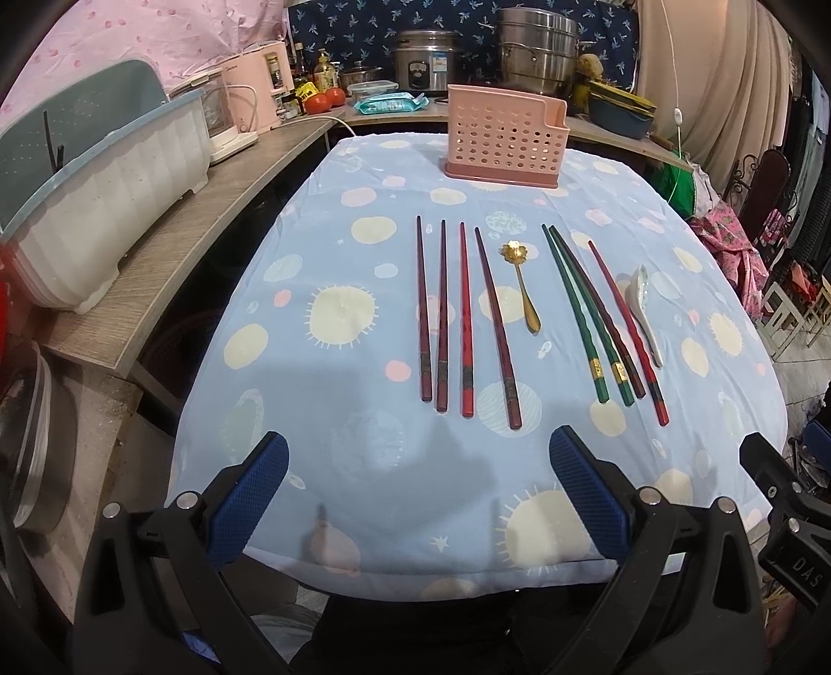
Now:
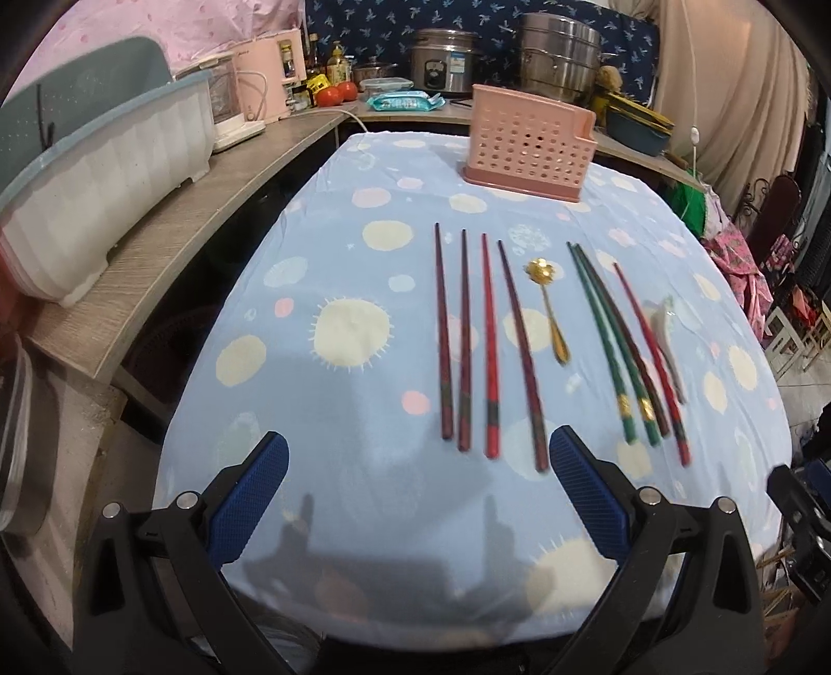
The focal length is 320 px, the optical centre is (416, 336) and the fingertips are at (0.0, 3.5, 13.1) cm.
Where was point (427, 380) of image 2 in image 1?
[408, 351]
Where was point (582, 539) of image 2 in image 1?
[556, 490]
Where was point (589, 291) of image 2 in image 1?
[562, 267]
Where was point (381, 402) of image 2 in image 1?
[367, 372]
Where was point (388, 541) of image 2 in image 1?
[375, 494]
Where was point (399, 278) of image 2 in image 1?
[383, 266]
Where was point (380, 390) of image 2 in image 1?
[367, 362]
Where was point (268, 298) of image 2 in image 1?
[268, 292]
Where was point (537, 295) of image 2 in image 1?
[511, 274]
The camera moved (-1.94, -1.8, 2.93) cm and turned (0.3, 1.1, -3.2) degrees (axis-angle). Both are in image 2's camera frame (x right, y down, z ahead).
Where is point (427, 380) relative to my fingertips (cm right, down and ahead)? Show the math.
Match in image 1: (408, 351)
Lens distortion: small
Corrected for the turn = (408, 351) rotated by (-0.3, -1.1, 3.2) degrees = (401, 352)
Disparity in y = 352 - 380 = -28 px
Pixels from centre = 352 - 336 = 16 px
Depth = (focal length · move down - pixels from centre · move ahead) / disparity = (320 · (-1.8) - 16 · 2.93) / (-28) = (-576 - 46.88) / (-28) = -622.88 / (-28) = 22.2 cm
Right of the camera = (x - centre x) · depth / focal length = (427 - 416) · 22.2 / 320 = 0.8 cm
Down from the camera = (y - centre y) · depth / focal length = (380 - 336) · 22.2 / 320 = 3.1 cm
From the fingertips = (right, down, depth) - fingertips = (0.8, 3.1, 22.2) - (0.0, 3.5, 13.1) = (0.8, -0.4, 9.1) cm
Between the fingers? no
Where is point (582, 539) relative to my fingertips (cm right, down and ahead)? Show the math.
Match in image 1: (556, 490)
Lens distortion: too large to triangulate
Depth ≈ 15.2 cm
Right of the camera ≈ 10.6 cm
Down from the camera ≈ 12.8 cm
From the fingertips = (right, down, depth) - fingertips = (10.6, 12.8, 15.2) - (0.0, 3.5, 13.1) = (10.6, 9.3, 2.1) cm
Between the fingers? no
